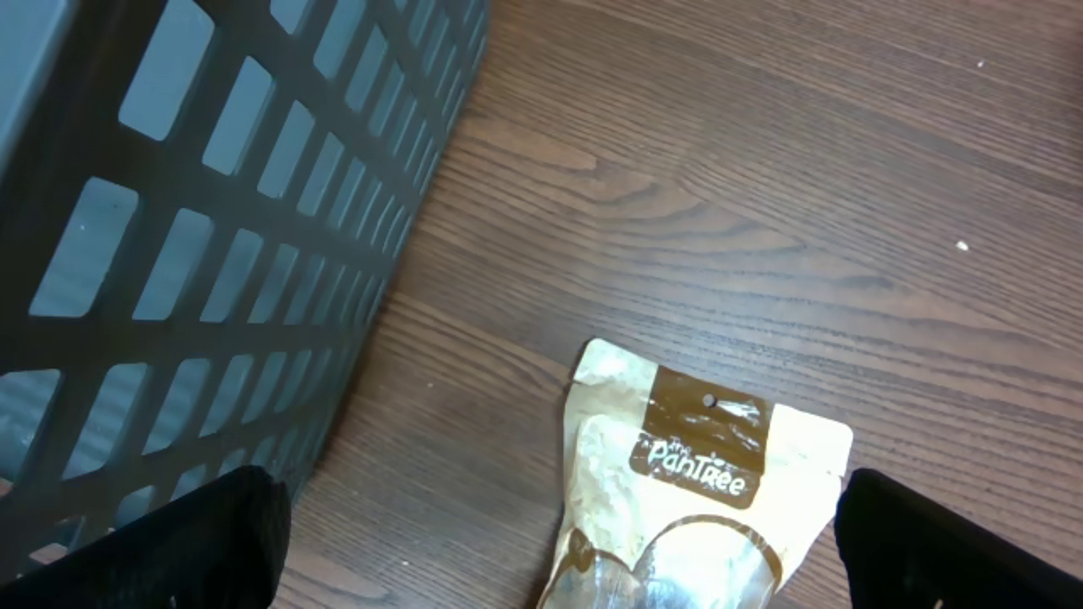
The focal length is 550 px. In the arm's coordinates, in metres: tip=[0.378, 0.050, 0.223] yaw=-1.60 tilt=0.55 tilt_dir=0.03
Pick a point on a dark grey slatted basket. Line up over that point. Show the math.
Dark grey slatted basket: pixel (227, 126)
Going straight down, the gripper lands at: (555, 401)
Error right in the picture ≈ -0.072 m
Error up in the picture ≈ 0.076 m
Picture right, in the arm's axes = (cos(yaw), sin(yaw)) = (cos(-1.60), sin(-1.60)) = (-0.029, -1.000)
Picture up, in the arm's axes = (-sin(yaw), cos(yaw)) = (1.000, -0.029)
Move = error right × picture right + error up × picture up = -0.072 × (-0.029, -1.000) + 0.076 × (1.000, -0.029) = (0.078, 0.070) m
New position = tip + move = (0.378, 0.050) + (0.078, 0.070) = (0.456, 0.120) m
Length of the move = √(0.078² + 0.070²) = 0.105 m
Already lined up (within 0.02 m)? 0.105 ≥ 0.02, so no
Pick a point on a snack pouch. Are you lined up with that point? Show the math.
Snack pouch: pixel (704, 467)
Going straight down, the gripper lands at: (555, 401)
Error right in the picture ≈ 0.082 m
Error up in the picture ≈ -0.034 m
Picture right, in the arm's axes = (cos(yaw), sin(yaw)) = (cos(-1.60), sin(-1.60)) = (-0.029, -1.000)
Picture up, in the arm's axes = (-sin(yaw), cos(yaw)) = (1.000, -0.029)
Move = error right × picture right + error up × picture up = 0.082 × (-0.029, -1.000) + (-0.034) × (1.000, -0.029) = (-0.036, -0.081) m
New position = tip + move = (0.378, 0.050) + (-0.036, -0.081) = (0.342, -0.031) m
Length of the move = √((-0.036)² + (-0.081)²) = 0.089 m
Lined up (within 0.02 m)? 0.089 ≥ 0.02, so no
